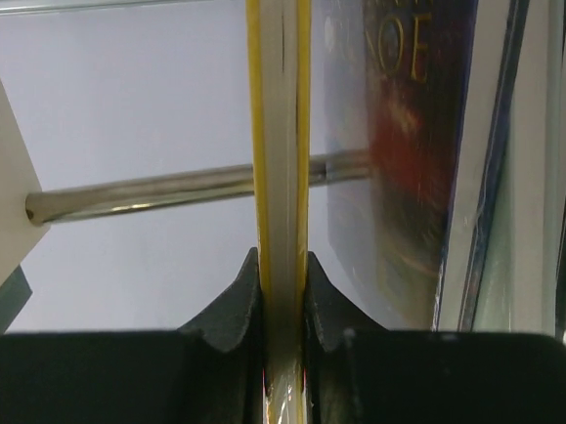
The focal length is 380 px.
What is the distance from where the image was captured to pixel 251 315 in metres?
0.087

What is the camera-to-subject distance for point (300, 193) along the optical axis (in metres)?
0.093

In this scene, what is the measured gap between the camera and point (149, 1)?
0.556m

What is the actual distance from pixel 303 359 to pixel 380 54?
0.122 metres

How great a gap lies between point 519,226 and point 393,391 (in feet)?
0.373

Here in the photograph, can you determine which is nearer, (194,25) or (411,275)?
(411,275)

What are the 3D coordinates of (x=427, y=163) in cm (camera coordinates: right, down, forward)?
(5.1, -1.7, 13.2)

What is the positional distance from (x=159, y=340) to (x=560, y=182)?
0.138 metres

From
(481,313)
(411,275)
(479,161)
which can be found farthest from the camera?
(411,275)

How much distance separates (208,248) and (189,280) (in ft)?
0.222

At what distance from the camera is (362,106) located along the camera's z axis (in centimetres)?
18.5

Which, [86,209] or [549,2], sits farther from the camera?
[86,209]

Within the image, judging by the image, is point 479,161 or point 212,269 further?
point 212,269

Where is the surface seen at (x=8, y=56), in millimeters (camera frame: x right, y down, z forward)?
(-397, -225, 549)

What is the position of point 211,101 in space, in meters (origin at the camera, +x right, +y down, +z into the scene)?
(-0.114, -0.177, 0.608)

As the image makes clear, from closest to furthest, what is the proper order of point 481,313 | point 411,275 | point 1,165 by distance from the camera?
1. point 481,313
2. point 411,275
3. point 1,165

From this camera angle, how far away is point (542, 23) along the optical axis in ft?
0.332

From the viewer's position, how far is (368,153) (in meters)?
0.190

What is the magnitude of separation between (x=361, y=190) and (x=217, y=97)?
0.460 metres

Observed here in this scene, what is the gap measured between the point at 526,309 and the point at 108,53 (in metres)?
0.623

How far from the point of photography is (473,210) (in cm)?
12.1

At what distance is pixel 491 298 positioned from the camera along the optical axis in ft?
0.431

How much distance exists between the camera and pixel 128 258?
64.8cm
